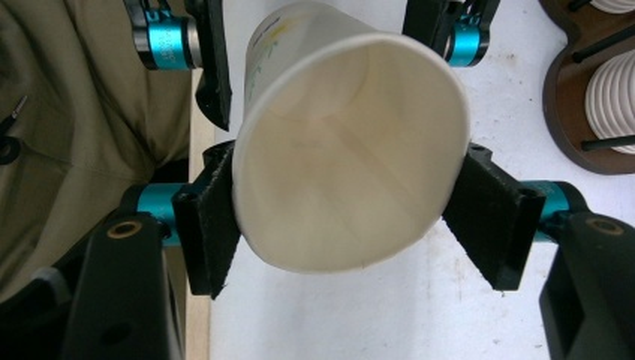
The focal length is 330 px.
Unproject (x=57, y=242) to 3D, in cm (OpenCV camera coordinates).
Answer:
(-21.0, 5.1, 26.1)

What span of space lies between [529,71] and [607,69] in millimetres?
46

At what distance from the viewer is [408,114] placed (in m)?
0.10

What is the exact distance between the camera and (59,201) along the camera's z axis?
263 mm

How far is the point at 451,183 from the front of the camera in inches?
3.46

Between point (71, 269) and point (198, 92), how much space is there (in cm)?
6.0

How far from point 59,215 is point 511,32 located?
1.248 feet

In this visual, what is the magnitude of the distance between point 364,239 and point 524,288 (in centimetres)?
19.7

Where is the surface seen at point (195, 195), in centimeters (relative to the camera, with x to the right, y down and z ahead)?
(-2.4, 0.3, 6.5)

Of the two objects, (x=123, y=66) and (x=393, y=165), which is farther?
(x=123, y=66)

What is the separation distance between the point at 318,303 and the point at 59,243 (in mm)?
218

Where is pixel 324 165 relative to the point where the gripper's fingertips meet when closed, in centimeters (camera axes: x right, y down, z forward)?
(-0.6, -1.2, 0.5)

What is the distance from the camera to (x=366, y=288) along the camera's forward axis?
0.21 m

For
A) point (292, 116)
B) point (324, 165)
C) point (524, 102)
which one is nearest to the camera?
point (324, 165)

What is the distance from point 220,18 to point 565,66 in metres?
0.25

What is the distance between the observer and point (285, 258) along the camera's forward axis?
0.09 meters

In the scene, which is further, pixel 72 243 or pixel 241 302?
pixel 72 243

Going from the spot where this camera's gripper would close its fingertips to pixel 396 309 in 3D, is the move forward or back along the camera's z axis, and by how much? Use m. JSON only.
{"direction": "forward", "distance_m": 0.103}

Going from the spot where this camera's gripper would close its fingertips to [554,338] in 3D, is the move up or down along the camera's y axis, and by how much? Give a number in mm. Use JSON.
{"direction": "down", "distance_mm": 25}

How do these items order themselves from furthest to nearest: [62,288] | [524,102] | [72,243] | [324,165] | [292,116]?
[72,243] → [524,102] → [292,116] → [324,165] → [62,288]

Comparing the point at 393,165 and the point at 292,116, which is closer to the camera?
the point at 393,165

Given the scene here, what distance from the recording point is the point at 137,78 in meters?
0.30

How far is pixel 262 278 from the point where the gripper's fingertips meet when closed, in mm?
115

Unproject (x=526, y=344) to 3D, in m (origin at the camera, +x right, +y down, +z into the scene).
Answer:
(0.147, 0.116, 0.227)

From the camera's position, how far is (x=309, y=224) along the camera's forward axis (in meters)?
0.10

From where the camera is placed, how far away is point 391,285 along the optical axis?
0.707 feet

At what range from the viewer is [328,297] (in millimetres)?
209
